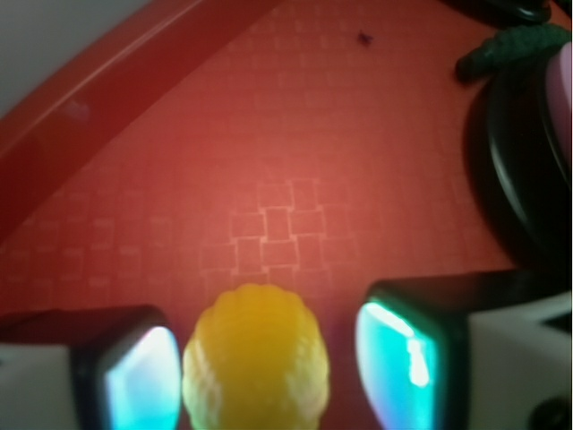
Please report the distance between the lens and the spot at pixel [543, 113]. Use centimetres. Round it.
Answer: 6 centimetres
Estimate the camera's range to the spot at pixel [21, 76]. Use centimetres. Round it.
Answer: 7 centimetres
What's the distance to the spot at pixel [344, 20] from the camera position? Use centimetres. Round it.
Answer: 10 centimetres
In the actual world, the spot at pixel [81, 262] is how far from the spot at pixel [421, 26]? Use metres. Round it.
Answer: 0.13 metres
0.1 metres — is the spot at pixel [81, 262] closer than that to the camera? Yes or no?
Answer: yes
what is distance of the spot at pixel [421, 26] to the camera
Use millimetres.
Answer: 101 millimetres
